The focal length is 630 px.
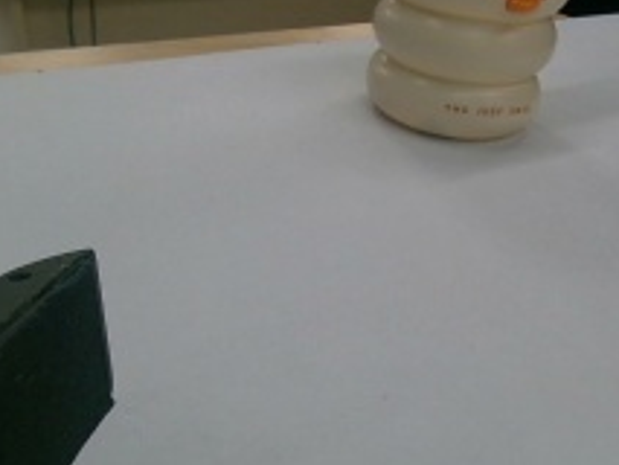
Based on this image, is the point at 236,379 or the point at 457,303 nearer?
the point at 236,379

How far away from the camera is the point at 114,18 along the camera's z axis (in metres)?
1.515

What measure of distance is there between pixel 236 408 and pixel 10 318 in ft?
0.391

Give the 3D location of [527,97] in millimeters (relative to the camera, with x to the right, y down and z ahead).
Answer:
(122, -75, 346)

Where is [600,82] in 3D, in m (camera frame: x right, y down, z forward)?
(0.222, -0.114, 0.471)

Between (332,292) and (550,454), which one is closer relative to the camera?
(550,454)

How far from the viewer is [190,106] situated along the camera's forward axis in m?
0.370

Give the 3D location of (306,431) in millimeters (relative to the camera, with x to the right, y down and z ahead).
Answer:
(-1, 57, 177)

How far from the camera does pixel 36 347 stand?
0.076 metres

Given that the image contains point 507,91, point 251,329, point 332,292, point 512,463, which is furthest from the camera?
point 507,91

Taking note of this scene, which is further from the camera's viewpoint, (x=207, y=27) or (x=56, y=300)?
(x=207, y=27)

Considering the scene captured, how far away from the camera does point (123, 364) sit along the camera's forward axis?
0.640 ft

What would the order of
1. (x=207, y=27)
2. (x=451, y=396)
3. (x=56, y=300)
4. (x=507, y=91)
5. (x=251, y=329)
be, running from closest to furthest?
(x=56, y=300), (x=451, y=396), (x=251, y=329), (x=507, y=91), (x=207, y=27)

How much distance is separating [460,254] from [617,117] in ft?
0.740

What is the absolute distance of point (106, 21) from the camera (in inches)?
59.43

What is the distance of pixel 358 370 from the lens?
199mm

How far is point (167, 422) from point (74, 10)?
58.45 inches

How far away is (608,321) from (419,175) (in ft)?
0.404

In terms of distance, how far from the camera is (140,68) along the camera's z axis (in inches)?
16.56

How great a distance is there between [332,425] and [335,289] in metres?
0.064

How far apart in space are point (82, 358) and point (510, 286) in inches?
7.54

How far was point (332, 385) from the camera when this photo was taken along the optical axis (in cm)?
19.3

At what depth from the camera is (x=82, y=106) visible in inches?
14.18
